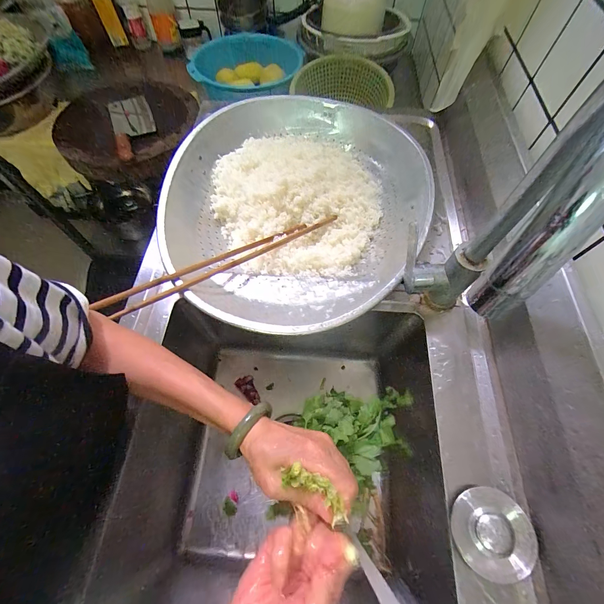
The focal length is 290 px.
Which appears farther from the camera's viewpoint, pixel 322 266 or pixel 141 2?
pixel 141 2

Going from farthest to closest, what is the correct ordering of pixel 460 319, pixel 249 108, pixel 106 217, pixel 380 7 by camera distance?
pixel 106 217 > pixel 380 7 > pixel 249 108 > pixel 460 319

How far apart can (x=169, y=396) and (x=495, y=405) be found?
407mm

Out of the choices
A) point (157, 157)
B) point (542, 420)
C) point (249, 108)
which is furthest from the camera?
point (157, 157)

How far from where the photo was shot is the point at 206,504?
563 mm

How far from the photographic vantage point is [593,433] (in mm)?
276

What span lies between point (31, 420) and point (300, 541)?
0.237 metres

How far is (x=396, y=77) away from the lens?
1.046 m

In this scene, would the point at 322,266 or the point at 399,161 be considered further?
the point at 399,161

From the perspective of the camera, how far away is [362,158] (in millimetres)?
670

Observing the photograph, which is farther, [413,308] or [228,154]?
[228,154]

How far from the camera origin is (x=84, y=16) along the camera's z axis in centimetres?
99.6

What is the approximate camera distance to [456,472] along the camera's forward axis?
36.5 centimetres

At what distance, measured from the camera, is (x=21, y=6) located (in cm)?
89.2

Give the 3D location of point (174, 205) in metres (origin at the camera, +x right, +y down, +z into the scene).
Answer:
(-0.234, -0.177, 0.539)

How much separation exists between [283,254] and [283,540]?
381mm

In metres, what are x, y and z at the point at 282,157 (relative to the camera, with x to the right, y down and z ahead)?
(-0.040, -0.303, 0.614)

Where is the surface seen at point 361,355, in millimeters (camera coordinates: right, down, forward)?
(135, 121, 665)

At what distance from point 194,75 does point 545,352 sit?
1022mm

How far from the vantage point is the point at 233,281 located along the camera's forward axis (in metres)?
0.482

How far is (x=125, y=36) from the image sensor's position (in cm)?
102.7

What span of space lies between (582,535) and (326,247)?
0.469m

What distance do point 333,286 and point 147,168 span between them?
624mm
